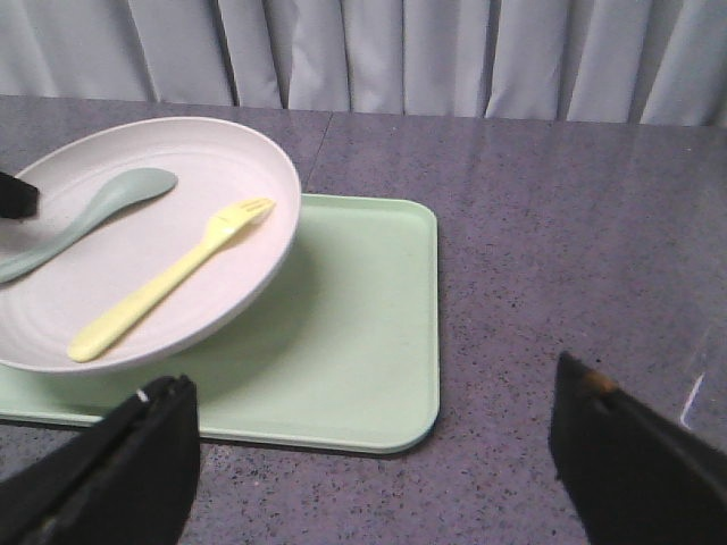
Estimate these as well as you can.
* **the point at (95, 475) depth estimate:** 3.1 inches
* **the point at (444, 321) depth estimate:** 15.8 inches
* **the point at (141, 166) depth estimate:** 17.7 inches
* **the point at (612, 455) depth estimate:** 3.5 inches
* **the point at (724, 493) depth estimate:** 2.7 inches
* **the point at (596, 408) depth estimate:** 3.7 inches
